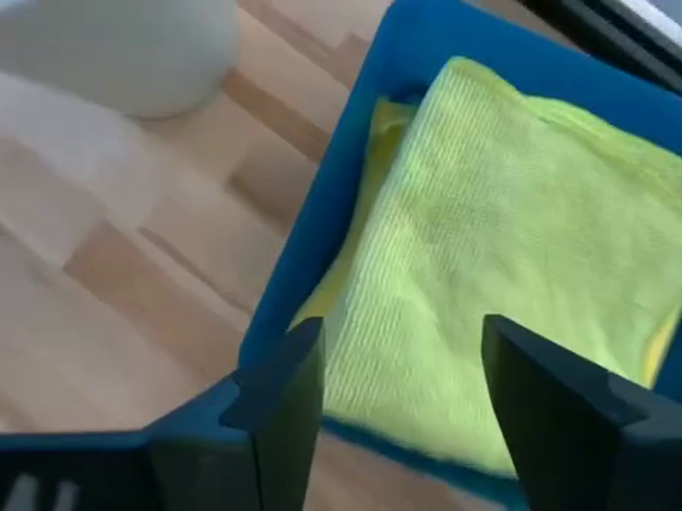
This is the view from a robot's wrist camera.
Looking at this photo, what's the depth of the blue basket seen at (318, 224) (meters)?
0.199 meters
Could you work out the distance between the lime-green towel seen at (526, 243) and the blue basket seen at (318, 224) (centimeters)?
8.6 centimeters
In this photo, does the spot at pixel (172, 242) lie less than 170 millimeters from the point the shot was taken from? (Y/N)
N
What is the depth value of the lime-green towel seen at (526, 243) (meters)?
0.182 meters
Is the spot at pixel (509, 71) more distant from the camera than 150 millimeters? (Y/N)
Y
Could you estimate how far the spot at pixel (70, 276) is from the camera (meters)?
0.262 meters
